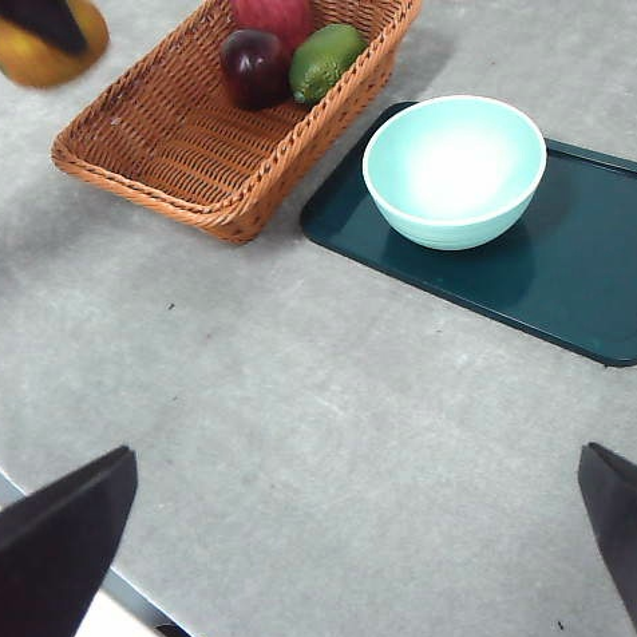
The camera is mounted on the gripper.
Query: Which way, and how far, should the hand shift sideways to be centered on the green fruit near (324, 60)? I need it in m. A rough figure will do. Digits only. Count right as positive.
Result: -0.03
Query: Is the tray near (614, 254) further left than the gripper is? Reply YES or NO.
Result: NO
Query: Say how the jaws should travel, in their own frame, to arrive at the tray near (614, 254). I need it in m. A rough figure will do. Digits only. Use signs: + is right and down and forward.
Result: 0.17, 0.03, 0.29
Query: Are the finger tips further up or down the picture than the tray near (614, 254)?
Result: down
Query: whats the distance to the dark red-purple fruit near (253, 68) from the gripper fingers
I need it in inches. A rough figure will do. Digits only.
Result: 17
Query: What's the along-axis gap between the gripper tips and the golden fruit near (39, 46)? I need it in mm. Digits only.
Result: 231
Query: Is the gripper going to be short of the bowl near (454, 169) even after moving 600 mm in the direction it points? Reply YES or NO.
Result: NO
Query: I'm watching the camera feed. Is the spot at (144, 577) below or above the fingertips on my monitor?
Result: below
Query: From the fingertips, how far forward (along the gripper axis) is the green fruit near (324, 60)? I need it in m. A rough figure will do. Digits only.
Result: 0.42
